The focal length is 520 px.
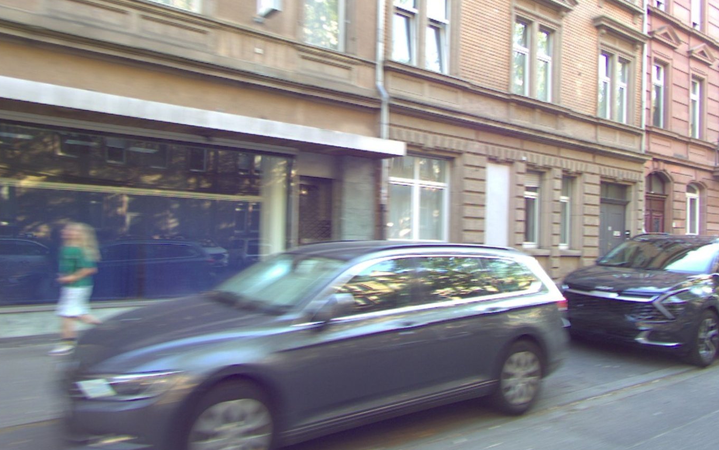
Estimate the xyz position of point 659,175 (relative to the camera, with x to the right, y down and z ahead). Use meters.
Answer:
(10.35, -1.66, 19.21)

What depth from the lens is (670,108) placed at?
1934cm

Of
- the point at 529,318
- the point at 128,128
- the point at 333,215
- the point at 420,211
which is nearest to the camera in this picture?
the point at 529,318

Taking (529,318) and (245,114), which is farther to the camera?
(245,114)

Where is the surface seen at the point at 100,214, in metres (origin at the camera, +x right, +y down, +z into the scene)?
(-4.15, -0.16, 7.92)

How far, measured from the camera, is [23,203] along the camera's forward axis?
7.24 meters

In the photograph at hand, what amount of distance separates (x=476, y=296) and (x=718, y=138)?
22.8m

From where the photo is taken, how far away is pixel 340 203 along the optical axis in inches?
400

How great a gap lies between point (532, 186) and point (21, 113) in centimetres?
1229

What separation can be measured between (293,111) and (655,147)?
560 inches

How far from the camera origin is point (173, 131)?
8098 mm

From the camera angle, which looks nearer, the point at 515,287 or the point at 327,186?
the point at 515,287

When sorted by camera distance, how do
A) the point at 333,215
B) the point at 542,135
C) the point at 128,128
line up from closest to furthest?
the point at 128,128 < the point at 333,215 < the point at 542,135

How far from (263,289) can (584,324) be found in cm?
506

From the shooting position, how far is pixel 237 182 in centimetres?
1505

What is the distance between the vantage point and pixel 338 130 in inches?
357

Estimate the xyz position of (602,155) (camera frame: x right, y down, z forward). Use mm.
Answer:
(7087, -1960, 16100)

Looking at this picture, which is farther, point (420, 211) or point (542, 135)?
point (542, 135)

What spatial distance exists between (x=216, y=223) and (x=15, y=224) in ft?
10.4

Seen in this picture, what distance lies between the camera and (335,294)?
3.54 meters

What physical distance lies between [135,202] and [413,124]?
5960 millimetres

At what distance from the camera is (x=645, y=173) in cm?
1875

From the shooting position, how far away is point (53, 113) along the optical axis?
694cm
